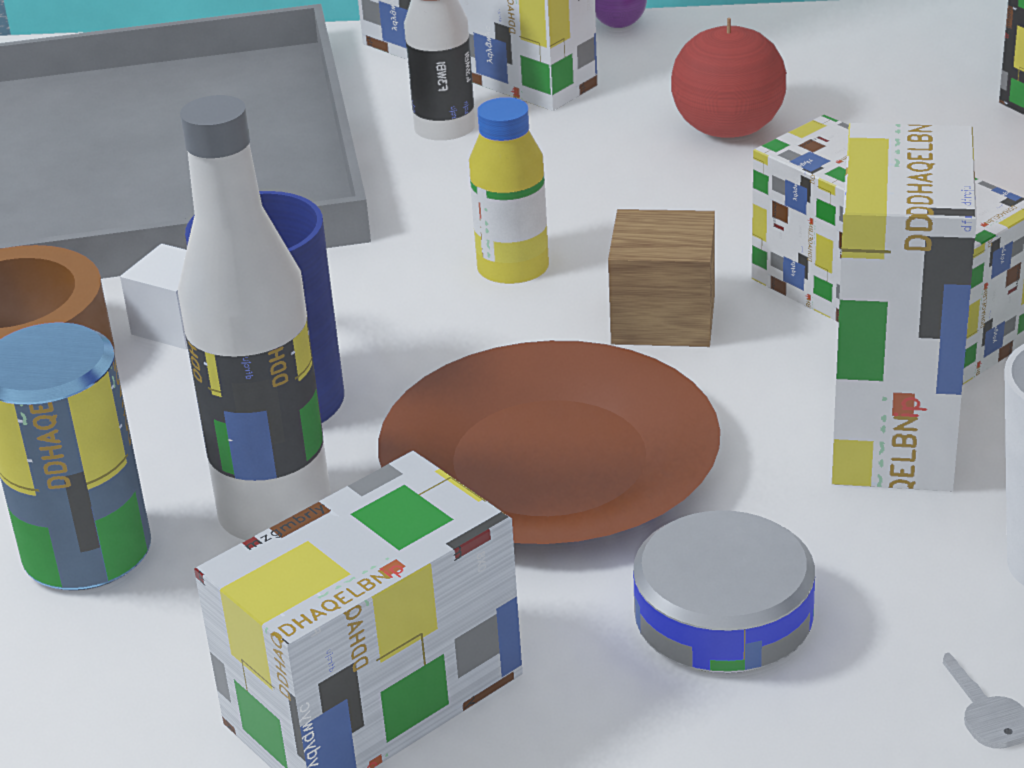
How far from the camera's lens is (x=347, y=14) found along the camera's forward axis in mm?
1782

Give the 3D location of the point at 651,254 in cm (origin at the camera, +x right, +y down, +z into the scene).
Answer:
(7.8, -7.3, 113.1)

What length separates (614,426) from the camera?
1089mm

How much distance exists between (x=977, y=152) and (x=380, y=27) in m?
0.45

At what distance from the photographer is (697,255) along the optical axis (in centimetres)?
112.8

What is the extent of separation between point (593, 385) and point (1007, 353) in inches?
9.18

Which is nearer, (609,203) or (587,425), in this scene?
(587,425)

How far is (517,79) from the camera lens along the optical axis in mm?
1415

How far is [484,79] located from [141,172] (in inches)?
10.03

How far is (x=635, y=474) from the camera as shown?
41.46 inches

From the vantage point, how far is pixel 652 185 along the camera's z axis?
1.31 meters

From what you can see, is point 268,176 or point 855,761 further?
point 268,176

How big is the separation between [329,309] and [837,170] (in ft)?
0.97

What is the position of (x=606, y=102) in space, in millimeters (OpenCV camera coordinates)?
(66, -197, 1413)

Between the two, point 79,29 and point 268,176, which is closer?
point 268,176

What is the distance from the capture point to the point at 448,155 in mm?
1362

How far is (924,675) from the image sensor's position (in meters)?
0.92
